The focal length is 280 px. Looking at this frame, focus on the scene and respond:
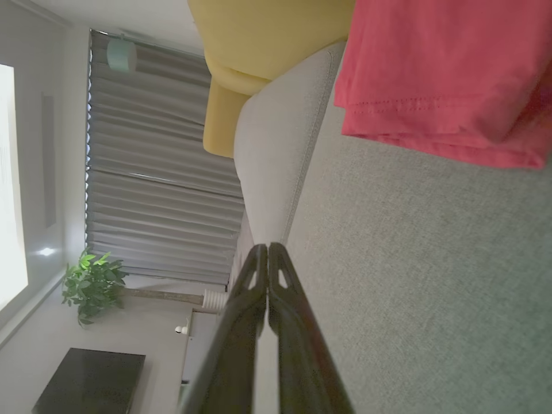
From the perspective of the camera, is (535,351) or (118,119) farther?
(118,119)

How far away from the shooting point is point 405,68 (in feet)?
0.489

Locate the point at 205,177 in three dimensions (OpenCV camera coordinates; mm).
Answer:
(-915, -373, 3688)

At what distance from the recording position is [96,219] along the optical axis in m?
3.612

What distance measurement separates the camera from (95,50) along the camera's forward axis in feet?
10.032

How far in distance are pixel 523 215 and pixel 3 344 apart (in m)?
3.748

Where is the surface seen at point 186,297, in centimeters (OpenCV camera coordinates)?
(-112.8, 114.2, 345.4)

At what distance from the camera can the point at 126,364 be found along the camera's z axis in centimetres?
247.4

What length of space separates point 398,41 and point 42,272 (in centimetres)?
436.6

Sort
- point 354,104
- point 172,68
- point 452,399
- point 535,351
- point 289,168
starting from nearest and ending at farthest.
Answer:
point 535,351 < point 452,399 < point 354,104 < point 289,168 < point 172,68

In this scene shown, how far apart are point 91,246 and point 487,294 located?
4459mm

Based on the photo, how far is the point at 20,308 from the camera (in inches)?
111.40

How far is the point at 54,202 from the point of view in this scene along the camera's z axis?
10.922 ft

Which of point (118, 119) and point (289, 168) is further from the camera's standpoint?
point (118, 119)

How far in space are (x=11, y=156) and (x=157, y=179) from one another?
1438 mm

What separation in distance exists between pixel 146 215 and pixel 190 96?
5.282ft

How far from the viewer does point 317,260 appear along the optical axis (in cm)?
29.4

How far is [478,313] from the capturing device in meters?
0.130

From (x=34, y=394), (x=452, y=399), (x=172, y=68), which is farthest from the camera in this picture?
(x=172, y=68)

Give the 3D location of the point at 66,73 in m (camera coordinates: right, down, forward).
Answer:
(-2.271, -1.453, 3.039)

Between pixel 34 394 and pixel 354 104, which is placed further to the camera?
pixel 34 394

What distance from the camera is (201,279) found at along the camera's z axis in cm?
413.4

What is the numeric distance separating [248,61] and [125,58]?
2.199 meters
